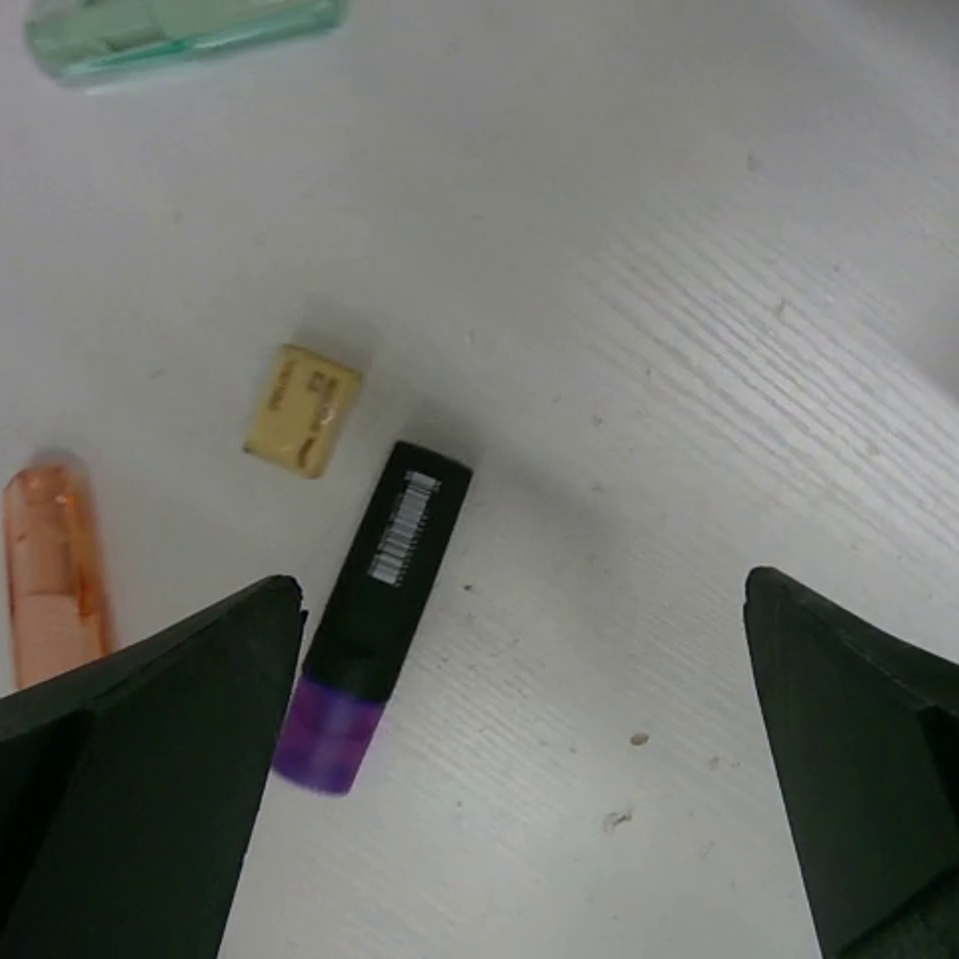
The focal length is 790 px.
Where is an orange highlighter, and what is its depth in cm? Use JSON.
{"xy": [58, 610], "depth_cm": 22.5}
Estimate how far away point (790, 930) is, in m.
0.252
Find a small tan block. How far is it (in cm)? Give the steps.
Position in the image: (312, 390)
Edges: (280, 464), (324, 358)
Size in pixels = sqrt((324 - 280)**2 + (464 - 358)**2) = 115 px
Physical size ~ 3.2 cm
Distance = focal length * physical size / size in pixels = 790 * 3.2 / 115 = 22.0 cm
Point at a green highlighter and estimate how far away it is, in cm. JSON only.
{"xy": [80, 40], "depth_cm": 20.7}
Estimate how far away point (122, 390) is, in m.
0.229
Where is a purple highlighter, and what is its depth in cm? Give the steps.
Position in the image: (382, 588)
Edges: (306, 787), (433, 455)
Size in pixels = sqrt((433 - 306)**2 + (787 - 455)**2) = 355 px
Physical size ~ 10.1 cm
Distance = focal length * physical size / size in pixels = 790 * 10.1 / 355 = 22.5 cm
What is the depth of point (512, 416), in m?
0.230
